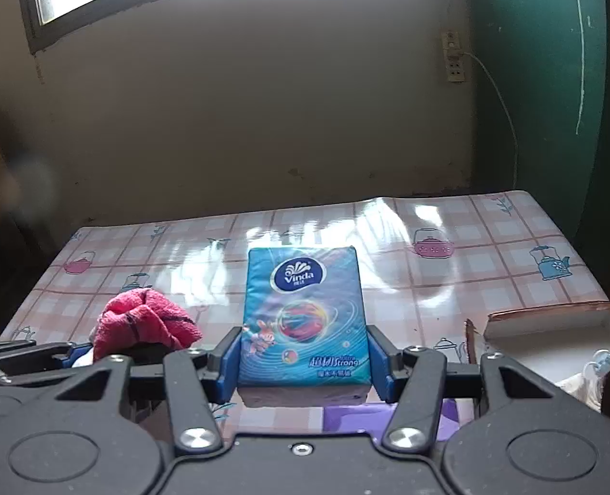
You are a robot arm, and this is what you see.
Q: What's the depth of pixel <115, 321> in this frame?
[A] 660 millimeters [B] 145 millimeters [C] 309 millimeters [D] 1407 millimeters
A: B
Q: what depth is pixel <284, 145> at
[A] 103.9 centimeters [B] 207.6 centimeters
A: A
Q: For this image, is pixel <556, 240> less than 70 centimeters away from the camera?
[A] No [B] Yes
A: B
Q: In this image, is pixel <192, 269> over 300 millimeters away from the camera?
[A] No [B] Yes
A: B
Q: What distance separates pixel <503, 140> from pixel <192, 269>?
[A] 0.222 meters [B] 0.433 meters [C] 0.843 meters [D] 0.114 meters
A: C
